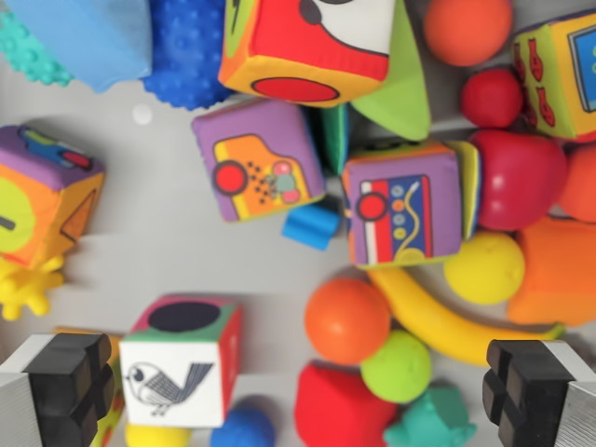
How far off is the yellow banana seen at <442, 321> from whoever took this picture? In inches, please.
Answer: 16.0 in
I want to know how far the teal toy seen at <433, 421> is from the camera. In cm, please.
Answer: 41.4 cm
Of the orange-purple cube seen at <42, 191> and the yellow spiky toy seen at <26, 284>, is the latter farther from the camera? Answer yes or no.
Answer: yes
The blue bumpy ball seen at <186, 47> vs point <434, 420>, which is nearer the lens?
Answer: the blue bumpy ball seen at <186, 47>
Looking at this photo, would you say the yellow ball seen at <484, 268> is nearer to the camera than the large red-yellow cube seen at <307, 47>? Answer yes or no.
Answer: no
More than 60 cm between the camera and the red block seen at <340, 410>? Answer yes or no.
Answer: no
